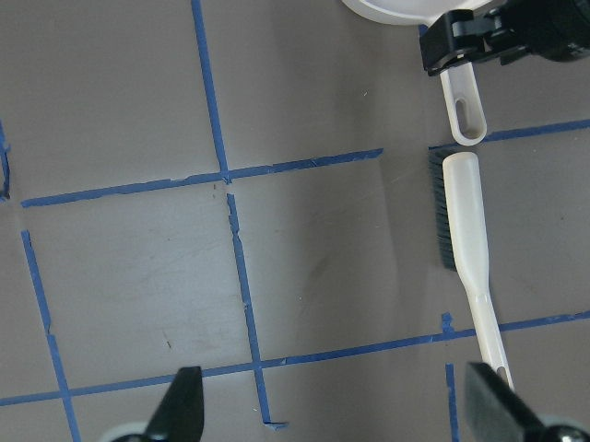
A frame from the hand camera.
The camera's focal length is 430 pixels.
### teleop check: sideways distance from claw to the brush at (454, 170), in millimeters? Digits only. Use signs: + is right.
+151

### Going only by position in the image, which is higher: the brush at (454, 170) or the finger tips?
the brush at (454, 170)

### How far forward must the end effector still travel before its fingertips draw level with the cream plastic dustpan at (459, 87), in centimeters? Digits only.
29.0

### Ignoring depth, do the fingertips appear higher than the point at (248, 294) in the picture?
no

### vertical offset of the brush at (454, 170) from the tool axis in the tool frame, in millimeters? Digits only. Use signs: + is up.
+79

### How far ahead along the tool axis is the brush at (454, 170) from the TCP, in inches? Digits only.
12.0

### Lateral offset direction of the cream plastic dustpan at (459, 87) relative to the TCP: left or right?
right

